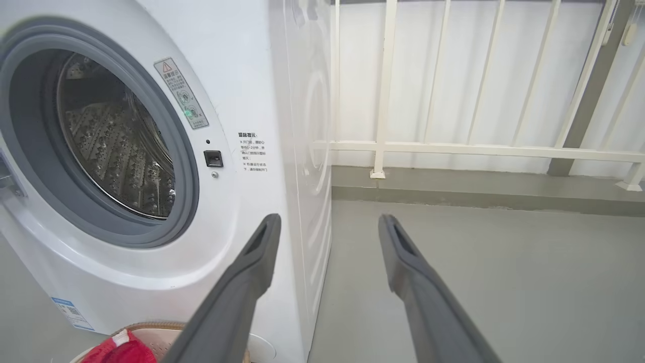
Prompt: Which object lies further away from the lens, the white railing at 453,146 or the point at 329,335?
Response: white railing at 453,146

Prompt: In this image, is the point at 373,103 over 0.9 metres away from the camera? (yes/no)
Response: Yes.

